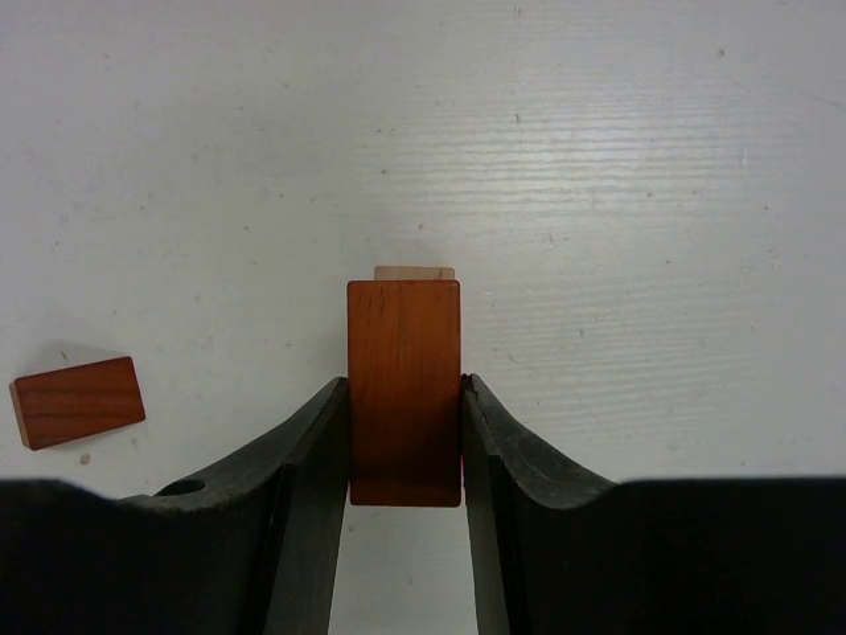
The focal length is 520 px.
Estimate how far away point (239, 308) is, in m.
0.225
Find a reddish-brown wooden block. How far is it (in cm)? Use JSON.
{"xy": [403, 324], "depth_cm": 13.7}
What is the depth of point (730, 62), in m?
0.213
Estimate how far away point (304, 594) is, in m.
0.090
